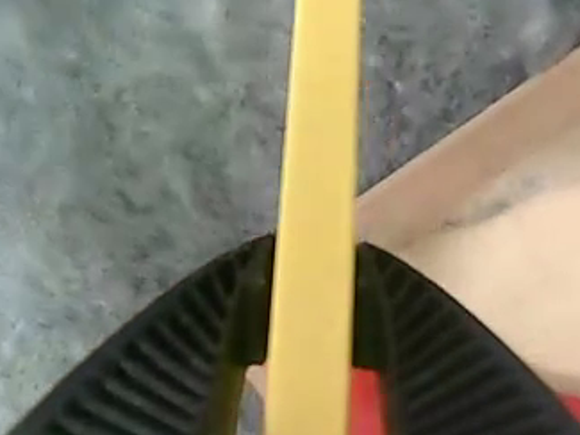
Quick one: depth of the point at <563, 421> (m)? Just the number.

0.091

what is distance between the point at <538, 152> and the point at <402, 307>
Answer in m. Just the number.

0.049

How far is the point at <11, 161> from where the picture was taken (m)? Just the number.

0.201

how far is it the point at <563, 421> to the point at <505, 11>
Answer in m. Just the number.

0.079

